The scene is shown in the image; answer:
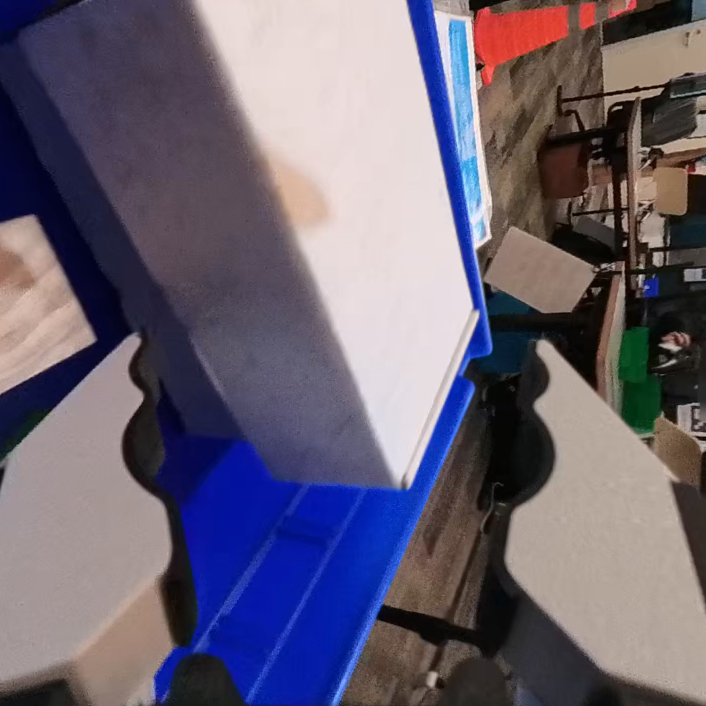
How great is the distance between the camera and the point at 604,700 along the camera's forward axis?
6.0 centimetres

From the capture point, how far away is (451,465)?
8.634ft

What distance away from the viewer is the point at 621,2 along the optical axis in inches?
54.11

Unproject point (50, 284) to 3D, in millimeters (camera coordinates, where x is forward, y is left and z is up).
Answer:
(148, 84, 18)

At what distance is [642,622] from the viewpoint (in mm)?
64

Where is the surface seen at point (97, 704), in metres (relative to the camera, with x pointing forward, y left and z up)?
(0.061, 0.030, -0.041)

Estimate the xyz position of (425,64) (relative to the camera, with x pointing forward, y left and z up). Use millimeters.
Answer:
(231, -29, 118)

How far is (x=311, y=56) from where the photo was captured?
5.29 inches

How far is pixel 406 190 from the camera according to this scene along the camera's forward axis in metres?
0.181

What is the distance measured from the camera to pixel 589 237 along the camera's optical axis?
14.684 feet

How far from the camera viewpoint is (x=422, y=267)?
19.2cm

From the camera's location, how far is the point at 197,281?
149 mm
